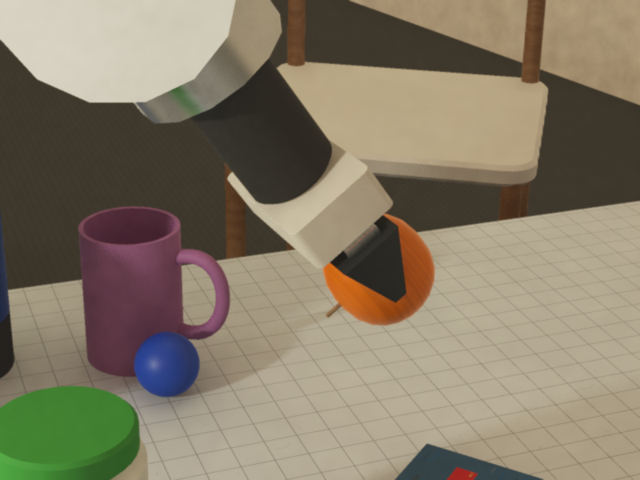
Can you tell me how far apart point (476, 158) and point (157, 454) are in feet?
3.23

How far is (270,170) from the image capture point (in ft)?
2.10

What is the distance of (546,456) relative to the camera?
78.0 cm

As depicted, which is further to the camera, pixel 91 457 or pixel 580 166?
pixel 580 166

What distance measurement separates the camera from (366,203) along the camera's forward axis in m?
0.64

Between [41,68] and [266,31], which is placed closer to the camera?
[41,68]

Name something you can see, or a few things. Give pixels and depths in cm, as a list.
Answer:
- mug (138, 284): 83.3 cm

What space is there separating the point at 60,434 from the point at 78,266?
191.3 centimetres

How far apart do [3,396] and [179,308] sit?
13.0cm

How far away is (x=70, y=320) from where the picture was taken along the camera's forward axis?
934 millimetres

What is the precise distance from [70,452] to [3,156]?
2.54 metres

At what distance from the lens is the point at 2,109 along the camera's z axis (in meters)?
3.30

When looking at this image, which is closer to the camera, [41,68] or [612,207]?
[41,68]

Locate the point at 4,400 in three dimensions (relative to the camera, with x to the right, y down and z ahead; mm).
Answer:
(-207, 105, 830)

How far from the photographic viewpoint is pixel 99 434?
1.818ft

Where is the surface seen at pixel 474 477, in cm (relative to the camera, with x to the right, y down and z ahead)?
(8.6, 13.2, 70.8)

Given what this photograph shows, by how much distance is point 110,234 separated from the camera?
2.894 feet

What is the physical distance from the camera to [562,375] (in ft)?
2.86
